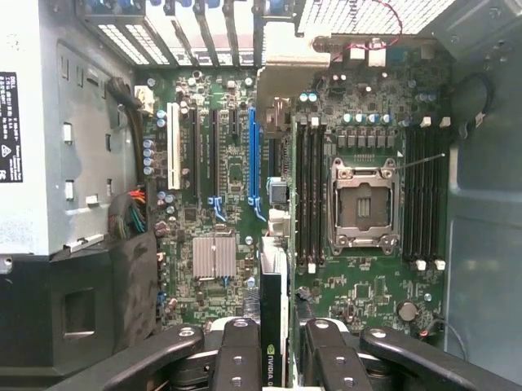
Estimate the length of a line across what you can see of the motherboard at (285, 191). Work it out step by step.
Actual size ≈ 30.8 cm
Opposite edges: (152, 191), (445, 191)
Apparent size = 445 - 152 = 293 px
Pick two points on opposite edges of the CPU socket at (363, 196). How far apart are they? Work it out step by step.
Actual size ≈ 8.3 cm
Opposite edges: (363, 168), (363, 247)
Apparent size = 247 - 168 = 79 px
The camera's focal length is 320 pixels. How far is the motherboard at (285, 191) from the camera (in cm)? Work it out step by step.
Distance from the camera = focal length · actual size / apparent size = 320 · 30.8 / 293 = 33.6 cm
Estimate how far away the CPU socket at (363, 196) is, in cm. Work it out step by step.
Distance from the camera = focal length · actual size / apparent size = 320 · 8.3 / 79 = 33.6 cm
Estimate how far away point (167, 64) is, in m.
0.317
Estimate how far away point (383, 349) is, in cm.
9.2
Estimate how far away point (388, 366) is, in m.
0.093
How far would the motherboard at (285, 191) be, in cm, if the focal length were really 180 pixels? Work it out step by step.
Distance from the camera = focal length · actual size / apparent size = 180 · 30.8 / 293 = 18.9 cm
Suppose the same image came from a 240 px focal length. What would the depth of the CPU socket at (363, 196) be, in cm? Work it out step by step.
Distance from the camera = focal length · actual size / apparent size = 240 · 8.3 / 79 = 25.2 cm
